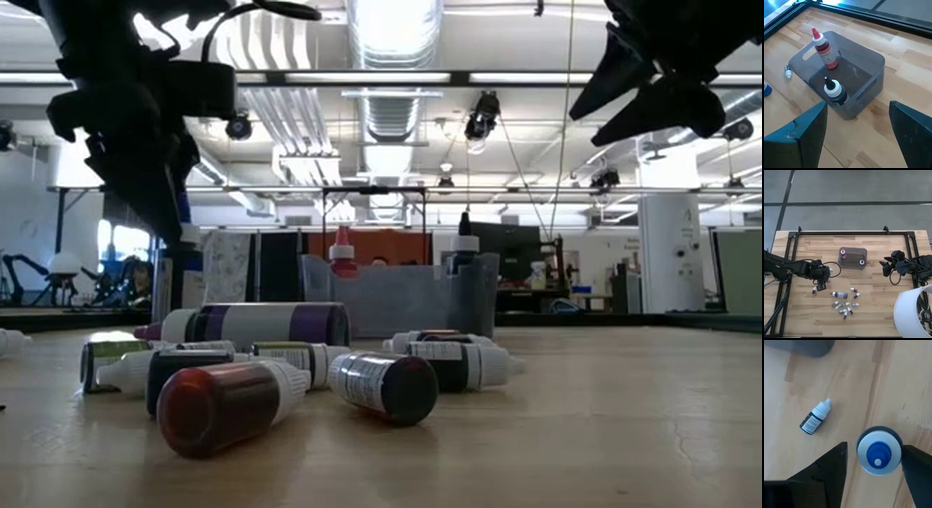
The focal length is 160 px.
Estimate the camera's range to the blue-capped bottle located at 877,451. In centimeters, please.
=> 10
